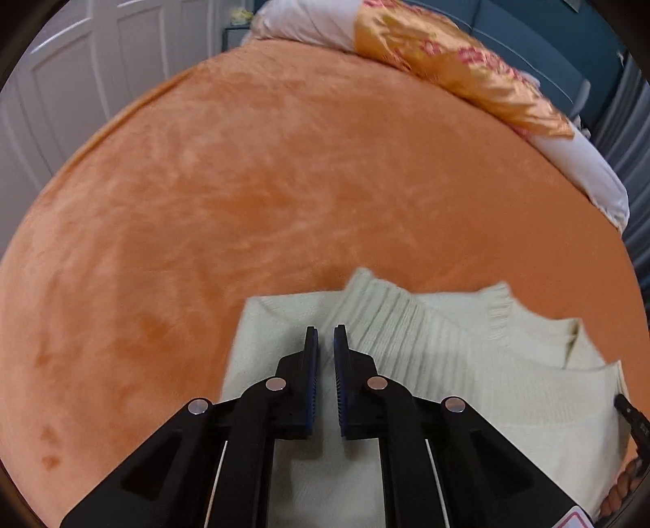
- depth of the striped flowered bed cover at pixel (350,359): No striped flowered bed cover in this image
- z offset the spot at (228,174) from the spot at (194,304): 56 millimetres
- cream knitted sweater position in the image: (467,366)
- depth to the spot at (429,150): 275 millimetres
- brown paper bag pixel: Not in this picture
